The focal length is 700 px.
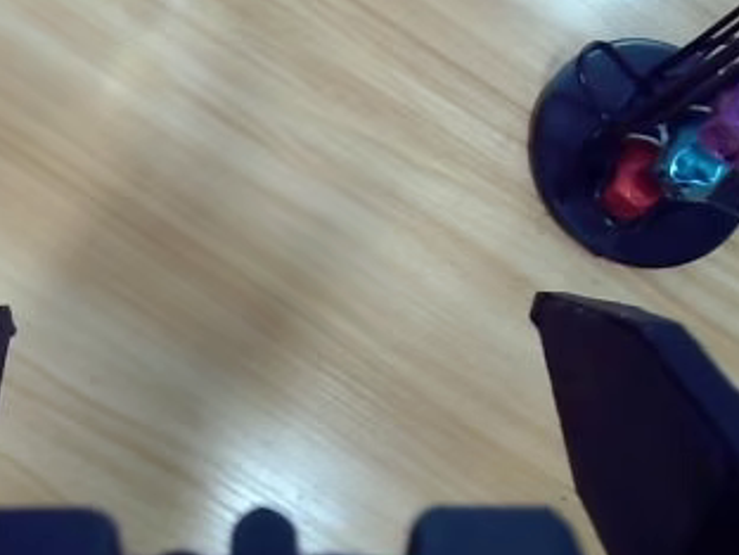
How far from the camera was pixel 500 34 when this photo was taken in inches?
14.41

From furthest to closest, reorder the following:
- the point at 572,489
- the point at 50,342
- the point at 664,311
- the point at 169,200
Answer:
the point at 664,311 → the point at 572,489 → the point at 169,200 → the point at 50,342

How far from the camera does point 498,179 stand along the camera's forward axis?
35.1 centimetres

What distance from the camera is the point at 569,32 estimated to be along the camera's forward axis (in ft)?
1.23

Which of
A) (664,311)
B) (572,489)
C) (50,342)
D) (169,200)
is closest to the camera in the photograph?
(50,342)

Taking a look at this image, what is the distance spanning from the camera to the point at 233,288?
12.16 inches

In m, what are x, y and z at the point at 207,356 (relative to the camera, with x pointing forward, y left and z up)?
(0.300, 0.070, -0.034)

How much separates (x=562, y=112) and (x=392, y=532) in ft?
0.68

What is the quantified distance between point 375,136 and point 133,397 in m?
0.16

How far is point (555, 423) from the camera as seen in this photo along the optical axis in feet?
1.10

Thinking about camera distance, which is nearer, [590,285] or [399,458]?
[399,458]

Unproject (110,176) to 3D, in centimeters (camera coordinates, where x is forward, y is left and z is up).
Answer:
(30.4, 11.4, 4.5)

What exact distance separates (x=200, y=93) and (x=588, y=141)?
0.18 m

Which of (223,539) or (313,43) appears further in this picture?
(313,43)

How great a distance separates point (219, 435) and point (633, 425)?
0.740 feet

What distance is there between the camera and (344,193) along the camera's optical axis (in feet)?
1.08

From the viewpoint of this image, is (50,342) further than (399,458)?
No

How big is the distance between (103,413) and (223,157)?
0.13 metres

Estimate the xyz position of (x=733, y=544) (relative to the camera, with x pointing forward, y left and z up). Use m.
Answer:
(0.081, -0.039, -0.029)

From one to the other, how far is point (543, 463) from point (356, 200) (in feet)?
0.48

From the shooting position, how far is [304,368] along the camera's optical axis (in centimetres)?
31.0

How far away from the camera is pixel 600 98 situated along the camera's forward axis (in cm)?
35.5

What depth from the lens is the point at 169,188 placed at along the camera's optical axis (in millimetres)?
310
